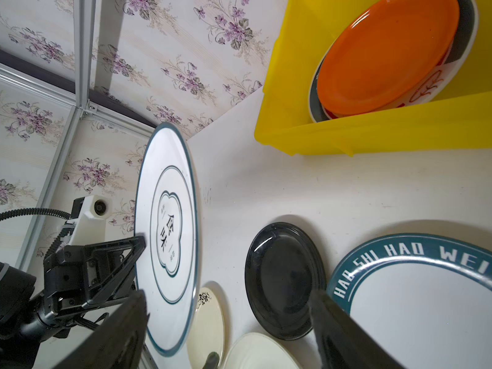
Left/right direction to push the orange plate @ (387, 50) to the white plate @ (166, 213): left.
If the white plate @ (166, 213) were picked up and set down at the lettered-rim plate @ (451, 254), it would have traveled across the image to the right.
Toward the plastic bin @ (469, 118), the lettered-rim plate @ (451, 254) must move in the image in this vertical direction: up.
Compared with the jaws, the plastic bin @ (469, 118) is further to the right in the image.
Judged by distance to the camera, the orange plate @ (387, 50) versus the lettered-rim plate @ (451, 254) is farther.
